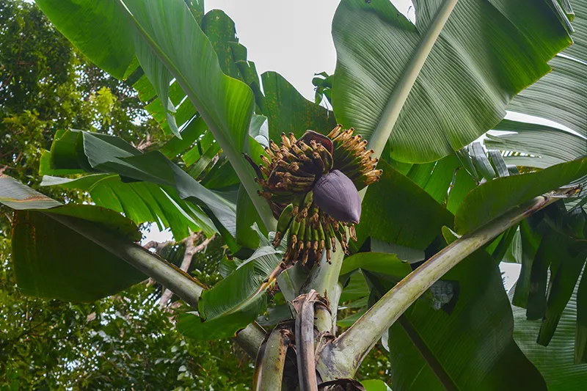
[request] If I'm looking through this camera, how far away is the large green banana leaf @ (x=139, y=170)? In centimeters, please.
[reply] It's 242.0 cm away.
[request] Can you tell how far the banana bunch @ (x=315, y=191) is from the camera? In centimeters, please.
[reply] 210.8 cm.
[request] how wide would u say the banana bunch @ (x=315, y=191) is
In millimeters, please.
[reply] Looks like 399 mm.
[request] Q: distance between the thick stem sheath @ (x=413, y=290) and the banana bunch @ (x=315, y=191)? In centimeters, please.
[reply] Around 37.6 cm, point to point.
